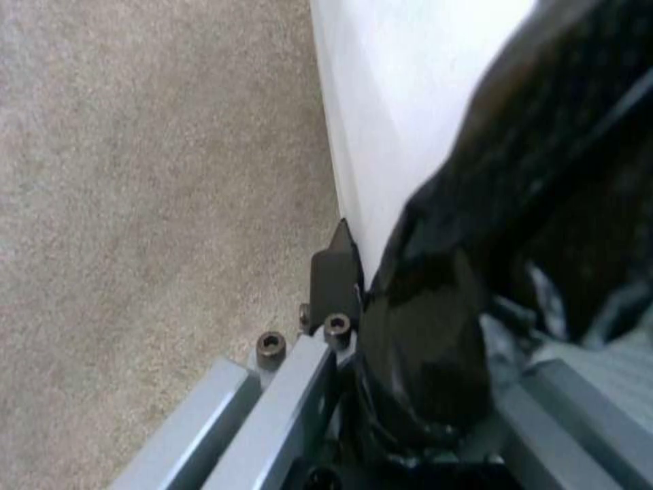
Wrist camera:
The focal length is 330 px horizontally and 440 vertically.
**At what distance from the camera does point (160, 194) appear?**
25.9 centimetres

**Not the pixel distance, the real one: how far is point (18, 158) from point (598, 430)?**
31.7 centimetres

**Answer this for the image: point (286, 440) closer to the camera than point (2, 335)?**
yep

**Quick check: how far is point (2, 335) from point (160, 194)?**
12.2 centimetres

**Work out how far point (18, 158) is from the camera's viewpoint.**
22.4 centimetres

**Point (598, 430) vs point (87, 188): is the first one nearer the camera?**
yep

**Depth to point (169, 121), please.**
26.2 centimetres

